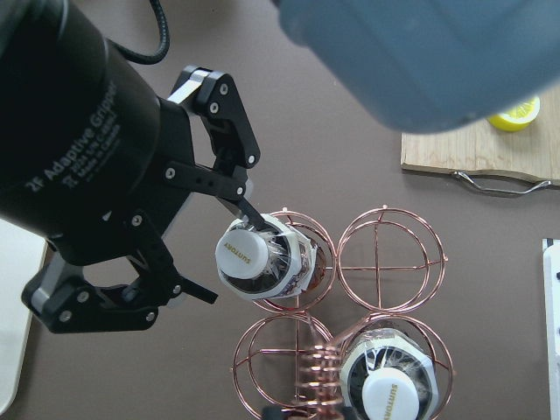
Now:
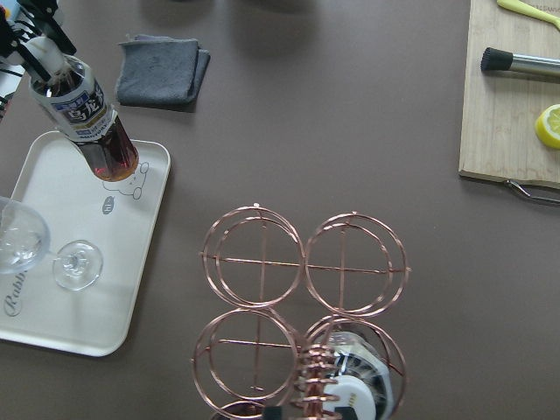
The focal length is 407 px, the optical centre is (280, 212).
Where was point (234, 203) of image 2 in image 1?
hidden
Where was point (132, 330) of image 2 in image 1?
[24, 386]
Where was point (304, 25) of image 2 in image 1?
[217, 0]
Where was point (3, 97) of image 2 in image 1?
out of view
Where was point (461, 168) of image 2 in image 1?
[403, 161]
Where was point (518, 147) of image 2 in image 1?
[465, 132]
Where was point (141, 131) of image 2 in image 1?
hidden
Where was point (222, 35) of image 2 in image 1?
[120, 15]
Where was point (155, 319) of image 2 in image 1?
[51, 370]
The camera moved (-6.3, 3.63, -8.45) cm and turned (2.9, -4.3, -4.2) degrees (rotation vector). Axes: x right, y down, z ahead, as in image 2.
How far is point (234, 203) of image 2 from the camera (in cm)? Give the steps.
In image 1: hidden, so can't triangulate
Estimated depth ≈ 57.9 cm
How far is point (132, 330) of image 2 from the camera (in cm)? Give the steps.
In image 1: (24, 386)
Lens distortion: small
With the camera's turn undone = (24, 386) rotated by (-2.9, 4.3, 4.2) degrees = (48, 385)
Parallax in x = 48 - 132 = -84 px
Pixels from centre = 48 - 280 = -232 px
Depth = (focal length · move right - pixels from centre · move ahead) / parallax = (407 · (-6.3) - (-232) · (-8.45)) / (-84) = (-2564.1 - 1960.4) / (-84) = -4524.5 / (-84) = 53.9 cm
